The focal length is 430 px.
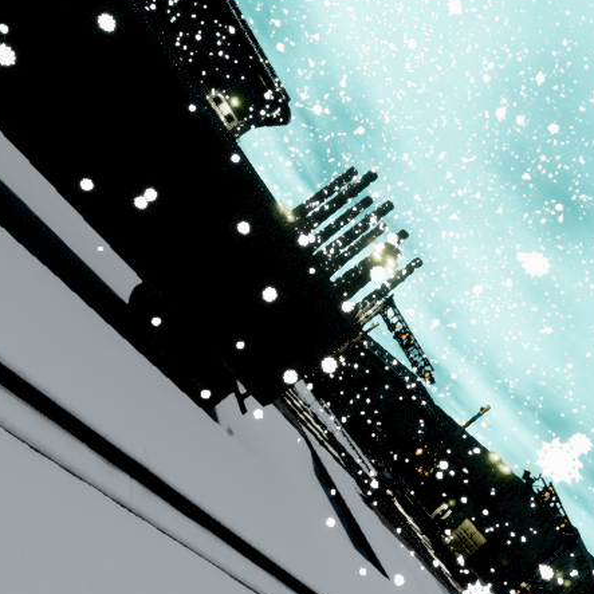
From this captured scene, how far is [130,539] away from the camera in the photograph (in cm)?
423

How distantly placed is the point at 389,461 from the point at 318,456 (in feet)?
136

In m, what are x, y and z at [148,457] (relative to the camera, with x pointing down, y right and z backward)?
(1.84, -1.67, -5.00)

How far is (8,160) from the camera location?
414 inches

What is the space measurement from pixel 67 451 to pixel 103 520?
74 cm

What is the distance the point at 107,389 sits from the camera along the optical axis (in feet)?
17.8

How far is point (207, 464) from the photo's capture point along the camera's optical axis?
6.45 m

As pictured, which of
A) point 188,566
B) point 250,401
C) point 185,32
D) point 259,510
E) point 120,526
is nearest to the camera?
point 120,526

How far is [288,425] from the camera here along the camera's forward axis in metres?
17.0

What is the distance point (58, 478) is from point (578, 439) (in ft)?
14.0

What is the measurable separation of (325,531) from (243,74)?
36.4 meters

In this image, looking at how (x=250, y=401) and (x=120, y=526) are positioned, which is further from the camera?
(x=250, y=401)

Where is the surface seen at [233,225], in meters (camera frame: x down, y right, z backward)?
(-1.33, -1.15, -8.25)

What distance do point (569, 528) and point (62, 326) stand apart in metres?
32.8

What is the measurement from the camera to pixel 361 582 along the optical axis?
916 centimetres

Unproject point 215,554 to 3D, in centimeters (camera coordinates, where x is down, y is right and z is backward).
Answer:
(310, -96, -521)

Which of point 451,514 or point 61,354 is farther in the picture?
point 451,514

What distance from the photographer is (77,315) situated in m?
6.26

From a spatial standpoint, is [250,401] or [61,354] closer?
[61,354]

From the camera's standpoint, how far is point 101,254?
463 inches

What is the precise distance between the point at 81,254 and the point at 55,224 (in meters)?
0.85

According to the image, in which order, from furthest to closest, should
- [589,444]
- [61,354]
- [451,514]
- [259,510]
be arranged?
[451,514], [259,510], [61,354], [589,444]

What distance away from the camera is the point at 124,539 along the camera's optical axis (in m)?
4.14
